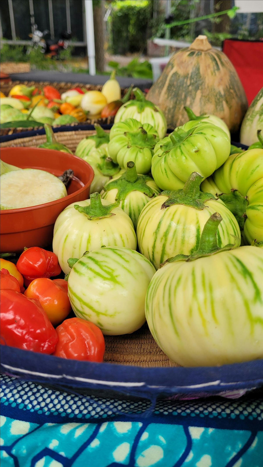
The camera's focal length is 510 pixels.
| estimated depth of the striped green and white eggplant seen at (x=182, y=222) | 15.7 inches. |
| the red habanero pepper seen at (x=80, y=341) width estimate | 1.4 inches. |
| farther object (the red habanero pepper seen at (x=80, y=341) | the green eggplant seen at (x=52, y=141)) | The green eggplant. |
